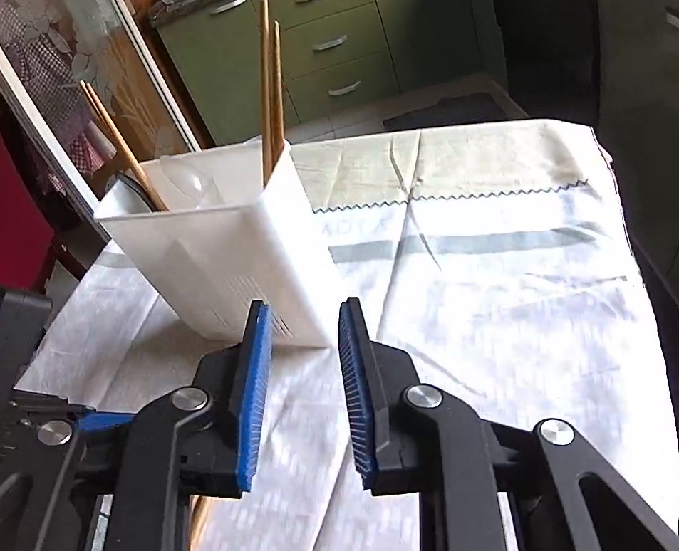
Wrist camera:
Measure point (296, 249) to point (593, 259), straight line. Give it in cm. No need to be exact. 24 cm
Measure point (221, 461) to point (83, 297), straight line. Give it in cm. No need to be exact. 50 cm
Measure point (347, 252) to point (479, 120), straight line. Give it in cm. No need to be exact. 149 cm
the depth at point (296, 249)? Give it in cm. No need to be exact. 27 cm
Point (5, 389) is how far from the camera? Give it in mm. 180 mm
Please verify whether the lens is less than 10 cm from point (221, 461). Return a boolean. true
